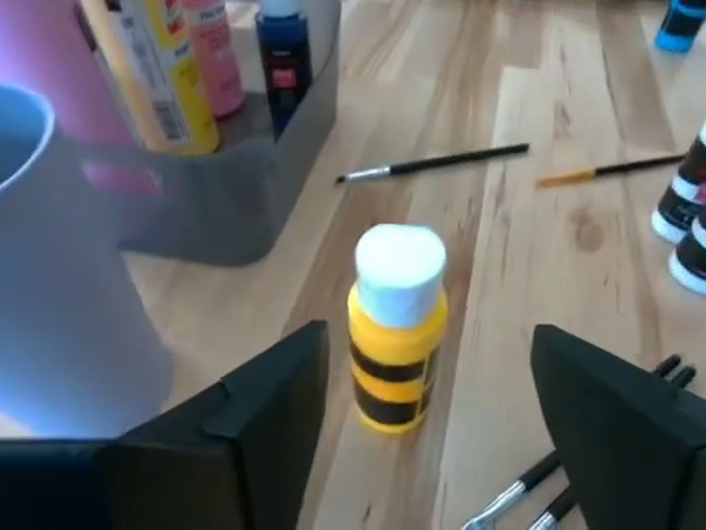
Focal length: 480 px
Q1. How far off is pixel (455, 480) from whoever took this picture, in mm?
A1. 191 mm

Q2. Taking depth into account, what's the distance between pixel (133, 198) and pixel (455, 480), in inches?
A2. 7.8 in

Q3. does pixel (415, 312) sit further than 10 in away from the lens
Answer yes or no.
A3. no

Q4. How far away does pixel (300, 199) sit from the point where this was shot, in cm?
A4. 31.1 cm

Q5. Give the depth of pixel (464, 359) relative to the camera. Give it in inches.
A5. 9.0 in

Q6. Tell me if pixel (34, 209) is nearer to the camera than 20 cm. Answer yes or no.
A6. yes

